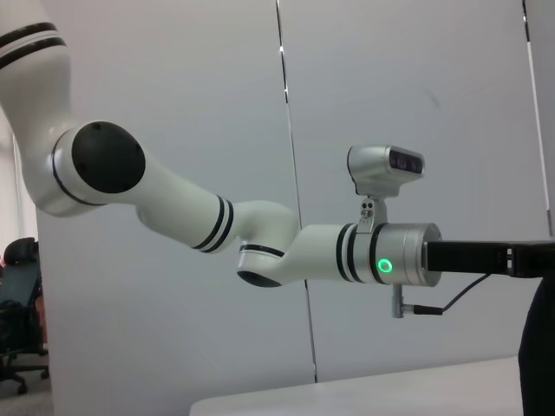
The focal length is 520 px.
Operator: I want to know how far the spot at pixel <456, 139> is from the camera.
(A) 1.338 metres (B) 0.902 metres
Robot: B
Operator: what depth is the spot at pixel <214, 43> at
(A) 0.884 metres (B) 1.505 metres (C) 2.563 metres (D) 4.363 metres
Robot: A
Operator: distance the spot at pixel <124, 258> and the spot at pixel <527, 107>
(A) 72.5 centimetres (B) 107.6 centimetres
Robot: A
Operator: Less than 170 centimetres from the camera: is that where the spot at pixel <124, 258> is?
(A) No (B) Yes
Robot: B
